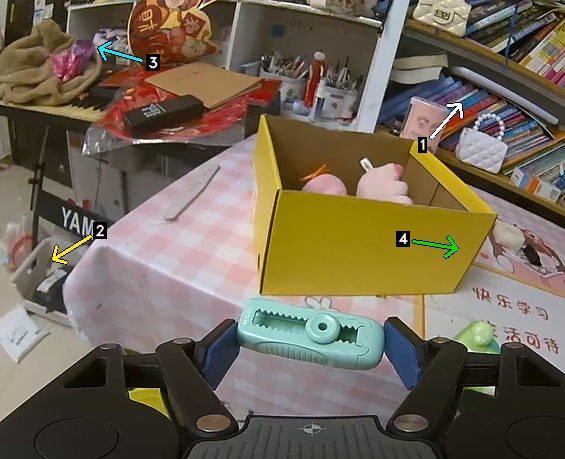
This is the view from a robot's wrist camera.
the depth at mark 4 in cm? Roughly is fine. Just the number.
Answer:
33
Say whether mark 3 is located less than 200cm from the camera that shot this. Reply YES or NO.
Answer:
YES
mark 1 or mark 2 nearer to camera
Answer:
mark 1
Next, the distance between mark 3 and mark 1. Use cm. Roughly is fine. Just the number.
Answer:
123
